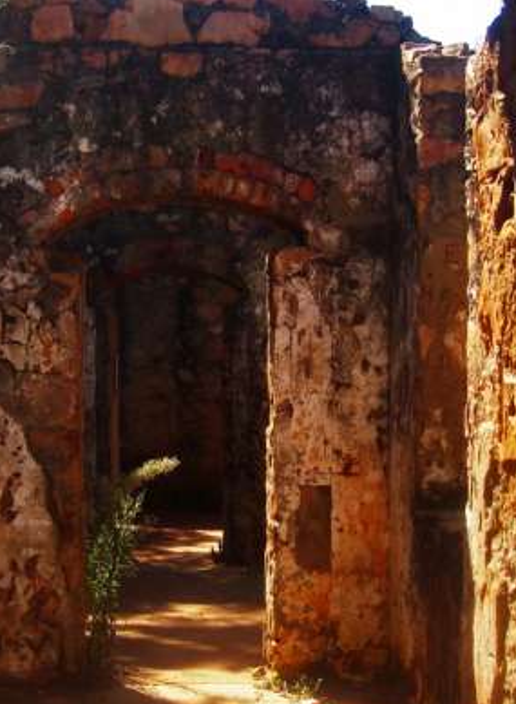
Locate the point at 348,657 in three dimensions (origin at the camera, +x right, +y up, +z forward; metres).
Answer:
(0.48, -1.64, 6.37)

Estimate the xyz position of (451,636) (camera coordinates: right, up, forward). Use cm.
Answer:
(84, -123, 517)

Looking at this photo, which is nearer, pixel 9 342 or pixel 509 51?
pixel 509 51

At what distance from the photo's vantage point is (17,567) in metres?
6.18

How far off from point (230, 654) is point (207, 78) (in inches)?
137

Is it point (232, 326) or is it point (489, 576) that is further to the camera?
point (232, 326)

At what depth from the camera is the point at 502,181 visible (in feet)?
7.96

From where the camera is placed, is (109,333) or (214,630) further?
(109,333)

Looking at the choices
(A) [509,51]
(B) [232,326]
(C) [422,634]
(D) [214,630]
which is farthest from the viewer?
(B) [232,326]

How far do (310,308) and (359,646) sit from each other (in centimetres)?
184

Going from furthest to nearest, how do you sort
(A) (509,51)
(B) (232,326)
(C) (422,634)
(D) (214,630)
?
1. (B) (232,326)
2. (D) (214,630)
3. (C) (422,634)
4. (A) (509,51)

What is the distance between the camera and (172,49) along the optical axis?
6.39m

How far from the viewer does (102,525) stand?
676 cm

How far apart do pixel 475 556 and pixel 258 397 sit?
278 inches

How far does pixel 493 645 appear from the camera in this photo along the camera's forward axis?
2487mm

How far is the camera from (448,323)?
579 centimetres

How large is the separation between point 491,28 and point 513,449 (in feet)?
2.88

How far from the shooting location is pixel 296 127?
637 centimetres

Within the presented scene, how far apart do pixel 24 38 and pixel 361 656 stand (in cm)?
379

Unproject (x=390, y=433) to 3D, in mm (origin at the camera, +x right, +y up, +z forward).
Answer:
(713, -440, 6413)

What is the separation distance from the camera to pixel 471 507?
9.21 ft

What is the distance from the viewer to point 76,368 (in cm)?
628

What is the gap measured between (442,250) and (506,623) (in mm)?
3570
